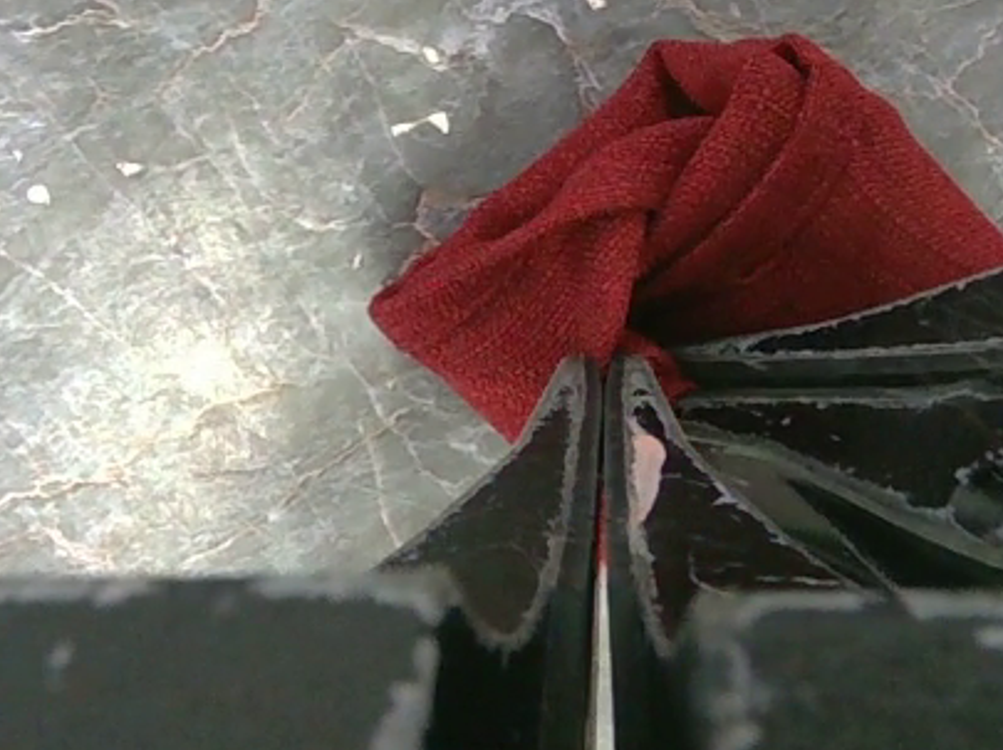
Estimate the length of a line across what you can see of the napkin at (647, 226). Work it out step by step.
Physical size ≈ 8.3 cm
Edges: (382, 331), (905, 125)
Size in the image = sqrt((905 - 382)^2 + (331 - 125)^2) = 562 px
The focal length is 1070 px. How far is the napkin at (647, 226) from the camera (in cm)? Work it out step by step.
Depth = focal length * physical size / size in the image = 1070 * 8.3 / 562 = 15.8 cm
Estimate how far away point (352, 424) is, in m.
0.175
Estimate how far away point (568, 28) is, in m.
0.171
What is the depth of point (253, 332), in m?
0.169
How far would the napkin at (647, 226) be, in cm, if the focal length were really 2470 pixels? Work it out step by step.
Depth = focal length * physical size / size in the image = 2470 * 8.3 / 562 = 36.5 cm
